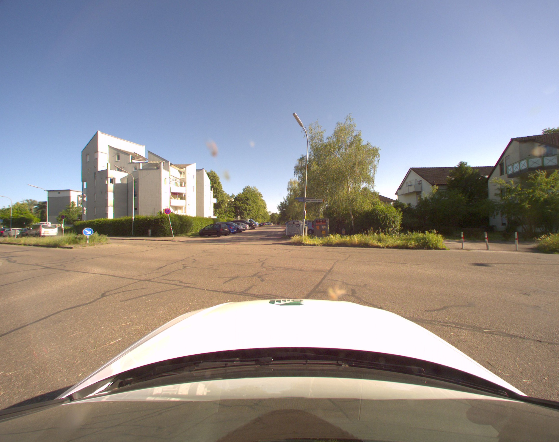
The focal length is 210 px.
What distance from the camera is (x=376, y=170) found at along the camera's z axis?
61.2 ft

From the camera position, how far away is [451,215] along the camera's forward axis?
62.0 ft

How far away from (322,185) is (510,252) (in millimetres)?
18460

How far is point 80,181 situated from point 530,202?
6733cm

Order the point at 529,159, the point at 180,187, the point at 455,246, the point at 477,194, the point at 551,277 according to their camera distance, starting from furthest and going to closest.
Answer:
the point at 180,187
the point at 477,194
the point at 529,159
the point at 455,246
the point at 551,277

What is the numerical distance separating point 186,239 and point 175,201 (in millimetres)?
24685

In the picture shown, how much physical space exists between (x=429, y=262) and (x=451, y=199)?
14.4m

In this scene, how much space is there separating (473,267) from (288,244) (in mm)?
10718

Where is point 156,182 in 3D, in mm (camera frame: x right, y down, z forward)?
(-24077, -6928, 39638)

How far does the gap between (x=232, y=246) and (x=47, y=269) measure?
8886 millimetres

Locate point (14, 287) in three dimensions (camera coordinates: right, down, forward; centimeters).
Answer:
(-728, 180, 566)

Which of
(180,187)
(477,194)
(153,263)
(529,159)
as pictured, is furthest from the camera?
(180,187)

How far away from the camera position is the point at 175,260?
29.7 ft

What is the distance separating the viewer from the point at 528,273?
590 cm

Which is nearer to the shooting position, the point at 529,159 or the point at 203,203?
the point at 529,159

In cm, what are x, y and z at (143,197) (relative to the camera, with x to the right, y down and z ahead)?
(-2648, -422, 3966)

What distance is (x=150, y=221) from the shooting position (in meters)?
26.7

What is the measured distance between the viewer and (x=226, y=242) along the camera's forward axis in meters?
18.4

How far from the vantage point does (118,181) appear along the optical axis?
41.0 meters

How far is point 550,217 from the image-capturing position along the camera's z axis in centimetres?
1495

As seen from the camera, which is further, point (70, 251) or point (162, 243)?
point (162, 243)

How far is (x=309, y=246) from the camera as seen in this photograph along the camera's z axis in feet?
46.0
